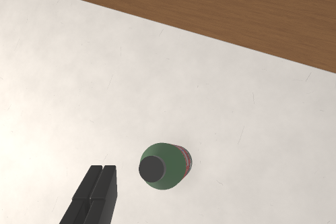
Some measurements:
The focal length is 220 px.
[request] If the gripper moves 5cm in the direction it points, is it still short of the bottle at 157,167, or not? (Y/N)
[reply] Y
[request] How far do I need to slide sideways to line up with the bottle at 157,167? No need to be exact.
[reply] Close to 4cm to the right.
